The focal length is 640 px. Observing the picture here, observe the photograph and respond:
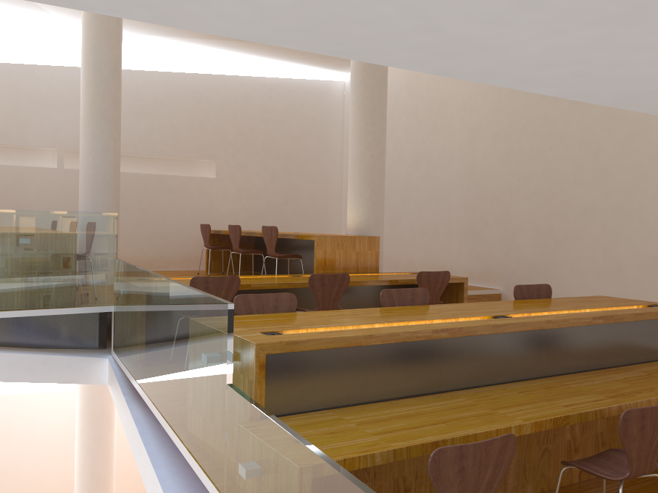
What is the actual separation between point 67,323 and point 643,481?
173 inches

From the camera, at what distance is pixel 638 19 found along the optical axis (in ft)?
1.48

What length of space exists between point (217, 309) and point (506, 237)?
5552 millimetres

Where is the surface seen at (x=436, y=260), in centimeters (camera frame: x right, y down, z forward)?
(145, 20, 867)

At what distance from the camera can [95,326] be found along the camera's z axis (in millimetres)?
5527

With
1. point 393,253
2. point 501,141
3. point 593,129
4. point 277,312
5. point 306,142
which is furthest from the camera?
point 306,142

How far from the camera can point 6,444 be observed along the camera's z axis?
328 inches

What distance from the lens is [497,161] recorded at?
7.70 m

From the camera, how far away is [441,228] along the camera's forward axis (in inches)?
338

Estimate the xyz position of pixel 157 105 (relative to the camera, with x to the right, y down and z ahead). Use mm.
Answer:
(-2435, -2009, 9134)

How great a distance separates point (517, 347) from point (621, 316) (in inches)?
33.7

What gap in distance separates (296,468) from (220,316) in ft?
2.86

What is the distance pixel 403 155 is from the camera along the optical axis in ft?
30.5

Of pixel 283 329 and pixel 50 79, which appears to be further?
pixel 50 79

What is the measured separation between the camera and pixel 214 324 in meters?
2.69

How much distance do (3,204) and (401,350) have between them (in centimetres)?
696

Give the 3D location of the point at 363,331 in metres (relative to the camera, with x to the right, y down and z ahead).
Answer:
(0.16, 0.39, 2.93)

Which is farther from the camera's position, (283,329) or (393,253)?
(393,253)

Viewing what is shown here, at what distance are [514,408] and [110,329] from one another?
14.8 feet

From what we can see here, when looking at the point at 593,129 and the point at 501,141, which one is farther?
the point at 501,141

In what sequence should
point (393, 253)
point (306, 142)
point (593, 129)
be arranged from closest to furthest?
point (593, 129) < point (393, 253) < point (306, 142)

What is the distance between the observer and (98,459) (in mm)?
7076

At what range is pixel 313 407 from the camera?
275 cm
